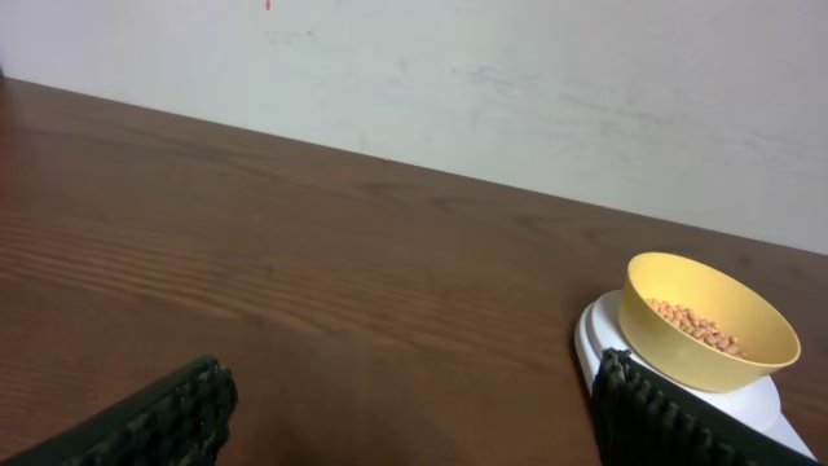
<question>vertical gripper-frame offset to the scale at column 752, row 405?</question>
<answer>Down 16.5 cm</answer>
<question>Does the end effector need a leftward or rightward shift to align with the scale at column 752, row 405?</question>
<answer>Right</answer>
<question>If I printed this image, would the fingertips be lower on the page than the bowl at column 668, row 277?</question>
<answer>Yes</answer>
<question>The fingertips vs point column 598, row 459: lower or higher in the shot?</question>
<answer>Higher</answer>
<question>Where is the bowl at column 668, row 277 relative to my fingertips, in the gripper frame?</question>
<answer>Right 21.3 cm, down 11.7 cm, forward 23.3 cm</answer>
